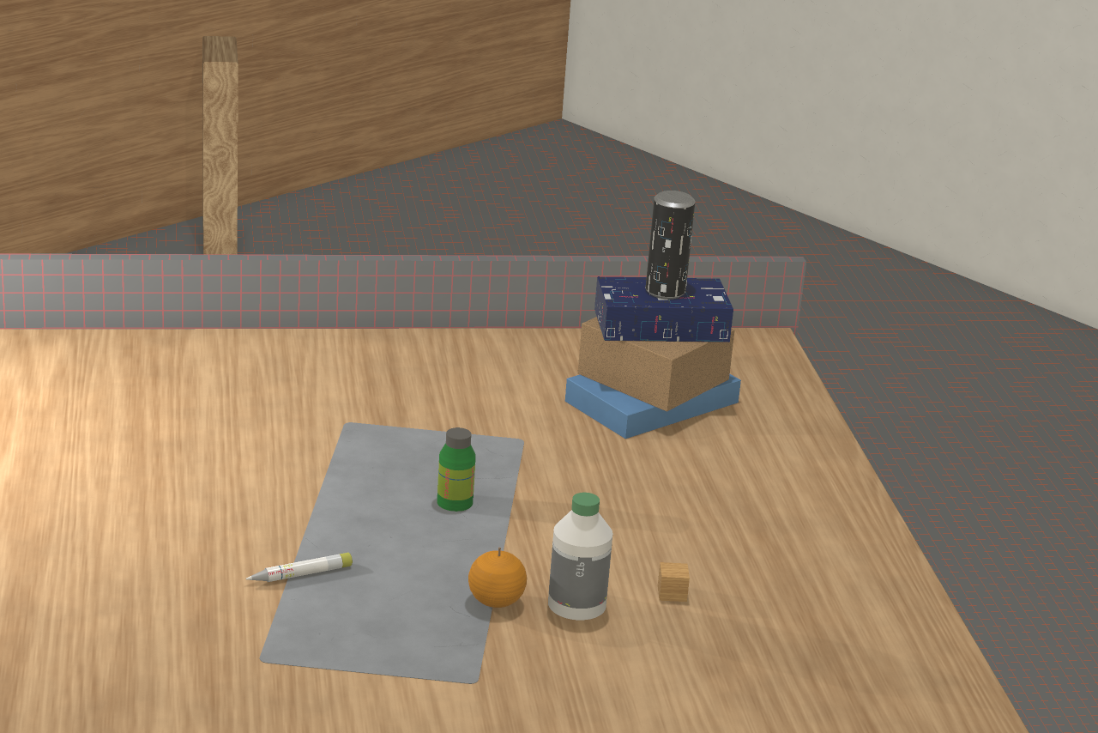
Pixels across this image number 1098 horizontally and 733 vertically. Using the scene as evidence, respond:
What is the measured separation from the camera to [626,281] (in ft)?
9.267

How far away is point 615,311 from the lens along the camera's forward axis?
9.034 feet

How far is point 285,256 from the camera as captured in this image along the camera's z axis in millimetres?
2962

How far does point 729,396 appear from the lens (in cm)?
286.5

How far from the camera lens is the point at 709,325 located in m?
2.778

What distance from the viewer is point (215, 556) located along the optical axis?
2437 mm

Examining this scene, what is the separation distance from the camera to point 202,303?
295.9 centimetres

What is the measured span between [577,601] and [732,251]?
10.886 ft

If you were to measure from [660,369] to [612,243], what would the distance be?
2.856m

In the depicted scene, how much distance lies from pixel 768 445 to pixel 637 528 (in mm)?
294

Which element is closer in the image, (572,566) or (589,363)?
(572,566)

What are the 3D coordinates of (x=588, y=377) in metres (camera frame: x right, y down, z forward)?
(0.053, 0.014, 2.837)

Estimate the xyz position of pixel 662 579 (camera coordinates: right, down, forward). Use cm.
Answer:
(12.8, 24.0, 240.5)

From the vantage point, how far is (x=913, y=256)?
5.649 meters

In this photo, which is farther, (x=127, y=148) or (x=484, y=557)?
(x=127, y=148)

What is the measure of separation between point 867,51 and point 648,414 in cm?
301.9

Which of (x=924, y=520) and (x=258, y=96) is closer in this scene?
(x=924, y=520)

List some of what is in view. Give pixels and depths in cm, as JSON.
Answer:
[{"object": "marker", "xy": [303, 567], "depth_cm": 240.3}, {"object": "box", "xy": [663, 316], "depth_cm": 276.4}]
